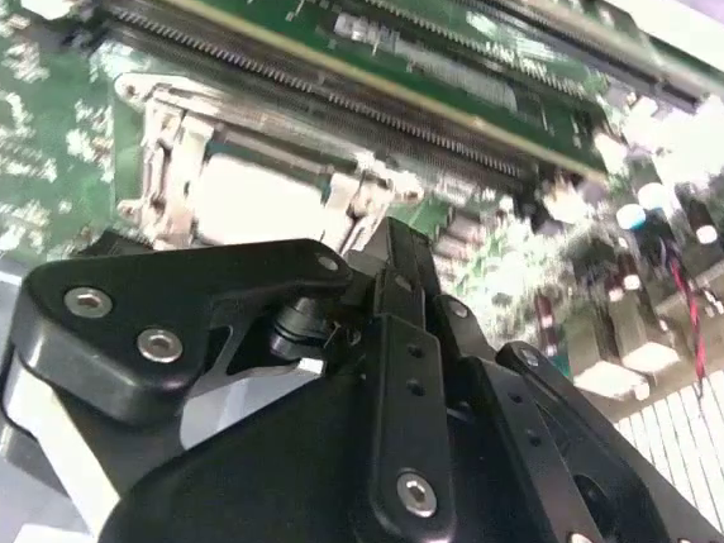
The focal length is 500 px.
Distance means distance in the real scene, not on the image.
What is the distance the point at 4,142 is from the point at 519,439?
197 millimetres

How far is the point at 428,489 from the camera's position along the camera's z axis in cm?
6.4

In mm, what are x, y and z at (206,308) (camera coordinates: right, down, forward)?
(-25, 6, 82)

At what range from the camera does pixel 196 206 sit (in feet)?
0.599

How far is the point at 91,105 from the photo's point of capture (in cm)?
16.3

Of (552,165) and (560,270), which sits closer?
(552,165)

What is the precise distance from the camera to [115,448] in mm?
66

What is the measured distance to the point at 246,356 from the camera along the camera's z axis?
10.4 cm

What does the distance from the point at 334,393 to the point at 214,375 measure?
0.026m

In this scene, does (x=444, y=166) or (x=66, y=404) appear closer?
(x=66, y=404)

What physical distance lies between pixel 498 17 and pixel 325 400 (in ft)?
0.326

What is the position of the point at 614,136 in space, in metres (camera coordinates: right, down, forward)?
(0.069, -0.037, 0.135)

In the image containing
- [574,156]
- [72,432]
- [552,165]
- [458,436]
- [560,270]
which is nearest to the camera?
[72,432]

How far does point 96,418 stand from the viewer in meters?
0.068

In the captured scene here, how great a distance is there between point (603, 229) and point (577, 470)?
0.353 ft

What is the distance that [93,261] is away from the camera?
7.8cm

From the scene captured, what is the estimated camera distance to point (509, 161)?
0.519 feet

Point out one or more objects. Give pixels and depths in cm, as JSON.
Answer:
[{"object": "cpu", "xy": [258, 199], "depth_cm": 17.5}]
